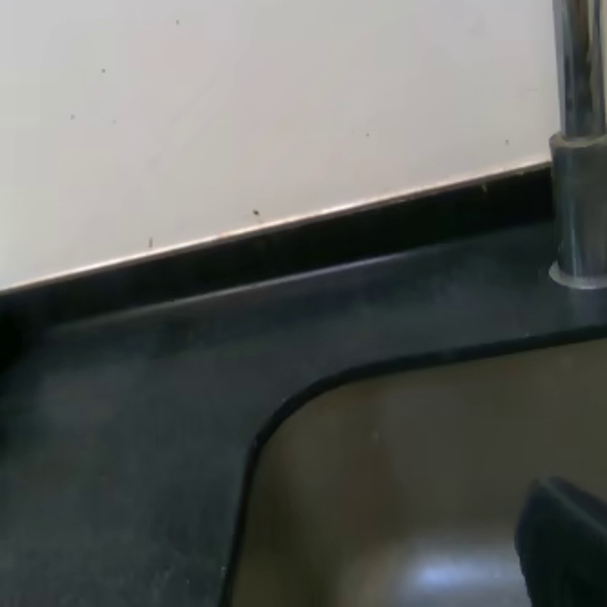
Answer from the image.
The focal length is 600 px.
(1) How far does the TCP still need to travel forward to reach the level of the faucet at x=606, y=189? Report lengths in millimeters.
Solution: About 267 mm.
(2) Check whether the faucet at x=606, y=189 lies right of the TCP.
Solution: yes
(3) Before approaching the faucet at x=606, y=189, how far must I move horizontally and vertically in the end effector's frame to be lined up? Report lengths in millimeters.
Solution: 218 mm to the right; 43 mm down.
